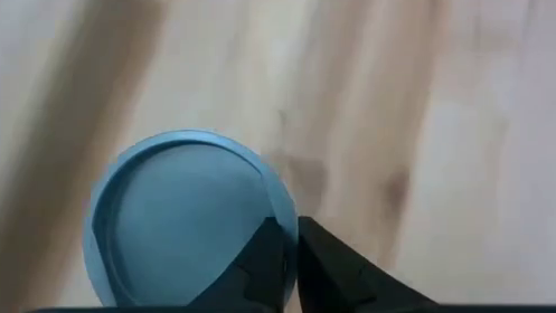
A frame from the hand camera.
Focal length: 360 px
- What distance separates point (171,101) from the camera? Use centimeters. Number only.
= 23.2
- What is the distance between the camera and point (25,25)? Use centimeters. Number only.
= 20.3
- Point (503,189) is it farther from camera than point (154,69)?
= No.
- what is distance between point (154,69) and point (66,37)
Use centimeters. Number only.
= 5.5
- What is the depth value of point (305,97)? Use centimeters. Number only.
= 22.7
